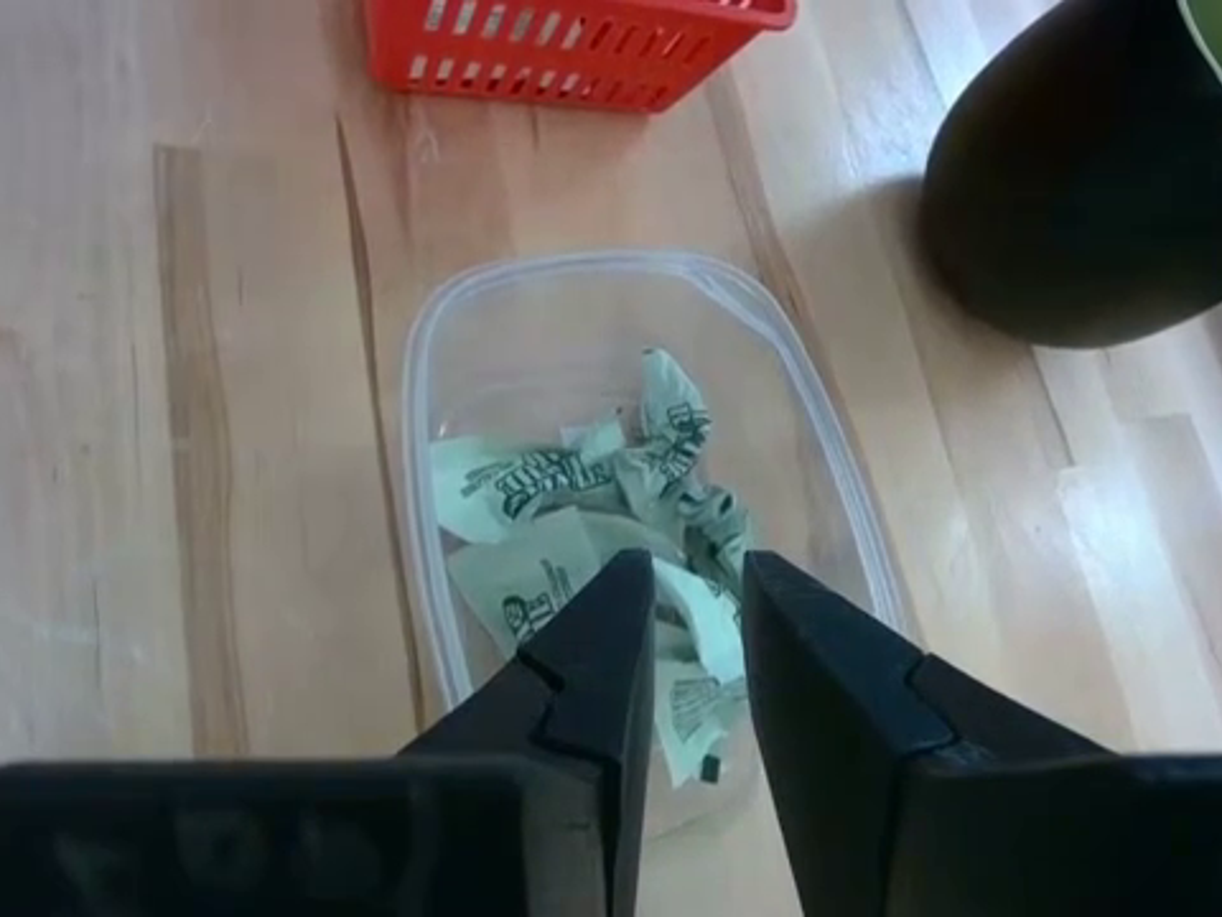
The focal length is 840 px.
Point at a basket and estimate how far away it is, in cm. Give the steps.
Position in the image: (617, 54)
Edges: (370, 56), (729, 56)
Span in pixels = 729 − 370 = 359 px
Real span ≈ 9.5 cm
Distance from the camera = focal length × real span ÷ span in pixels = 840 × 9.5 ÷ 359 = 22.2 cm
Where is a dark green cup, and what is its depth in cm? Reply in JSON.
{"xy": [1169, 136], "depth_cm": 20.5}
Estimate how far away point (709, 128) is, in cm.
27.0
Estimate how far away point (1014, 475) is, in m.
0.275
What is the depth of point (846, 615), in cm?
8.6
